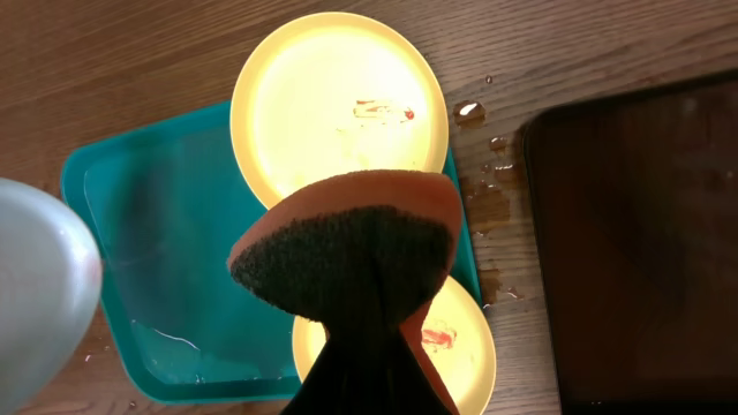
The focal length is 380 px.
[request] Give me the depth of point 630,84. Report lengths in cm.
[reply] About 28.1 centimetres from the camera.
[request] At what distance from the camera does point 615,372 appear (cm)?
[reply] The depth is 32.1 centimetres.
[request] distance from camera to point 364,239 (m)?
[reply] Its depth is about 0.088 metres.
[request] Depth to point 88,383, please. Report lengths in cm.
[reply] Roughly 47.7 centimetres.
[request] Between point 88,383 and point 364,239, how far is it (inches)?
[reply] Approximately 22.5 inches.
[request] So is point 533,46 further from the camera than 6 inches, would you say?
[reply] yep
